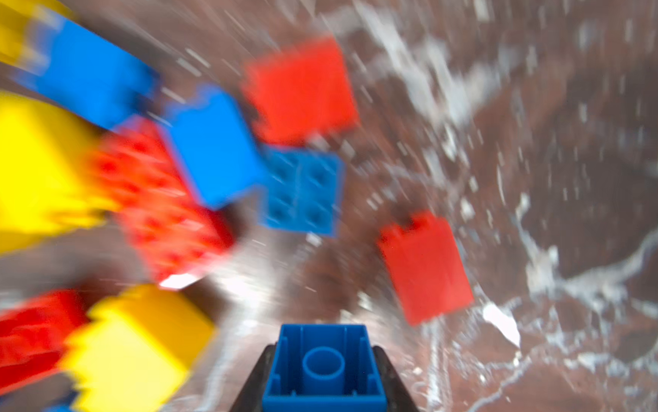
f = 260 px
[request] How much distance separates the camera from pixel column 138, row 292? Use inches. Roughly is fine.
[reply] 4 inches
[request] Depth to the small blue lego @ column 323, row 380, please. Use inches. Roughly is fine.
[reply] 3 inches
[request] Tell me how far it is between the small blue lego @ column 323, row 380 and pixel column 201, row 248. Use inches. Roughly is fine.
[reply] 3 inches
[request] what depth is pixel column 172, row 7 at
Use inches. Roughly is fine.
[reply] 5 inches
[request] Report the point-to-point distance between pixel column 553, row 247 and pixel column 172, row 7. Use inches. Roughly is fine.
[reply] 8 inches
[request] How far into the scene is pixel column 201, row 248, counting from the camera? Use inches. Roughly is fine.
[reply] 4 inches
[request] In this image, which is closer: pixel column 171, row 357 or pixel column 553, row 247?
[reply] pixel column 171, row 357
[request] How far from the camera would you say pixel column 249, row 216 is? Use inches. Roughly is fine.
[reply] 5 inches
